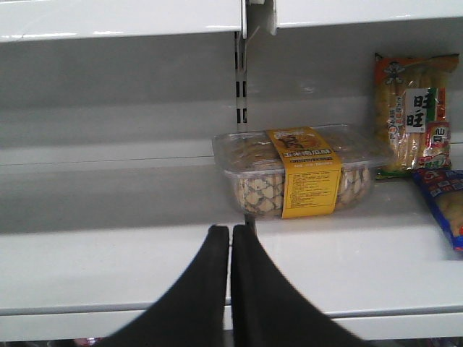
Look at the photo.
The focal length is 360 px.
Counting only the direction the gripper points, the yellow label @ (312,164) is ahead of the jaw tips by 32.7 cm.
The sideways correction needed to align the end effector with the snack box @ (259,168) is 3.9 cm right.
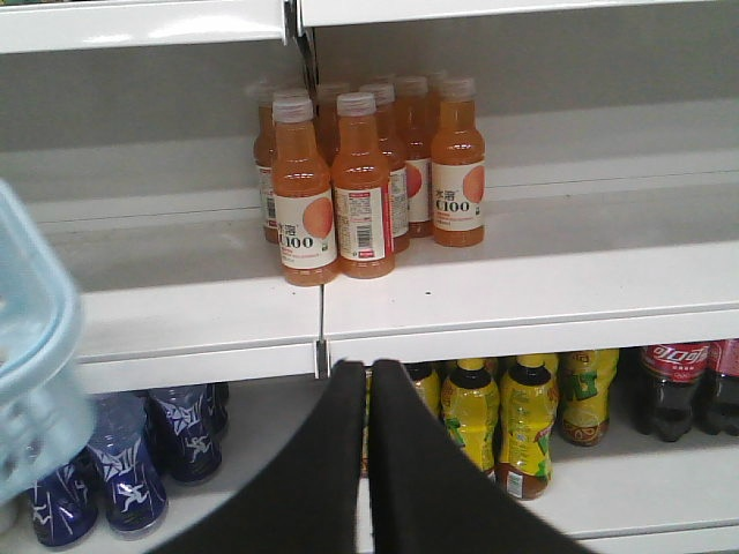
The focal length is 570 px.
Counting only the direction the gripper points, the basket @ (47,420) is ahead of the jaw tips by 15.6 cm.
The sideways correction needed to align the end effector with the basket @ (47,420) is 17.1 cm left.
